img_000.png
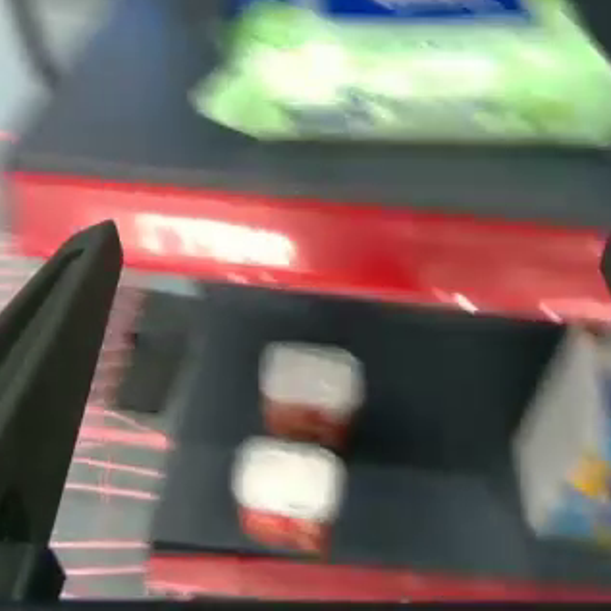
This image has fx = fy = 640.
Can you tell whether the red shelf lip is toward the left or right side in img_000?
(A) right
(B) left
A
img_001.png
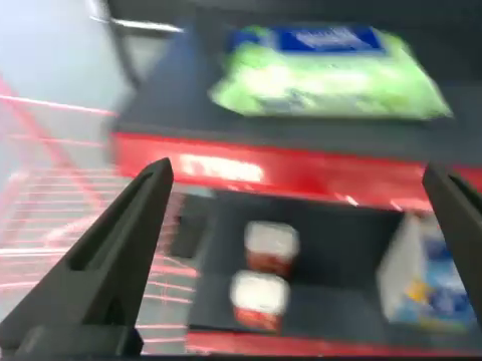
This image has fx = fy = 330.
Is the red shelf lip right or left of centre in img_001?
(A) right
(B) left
A
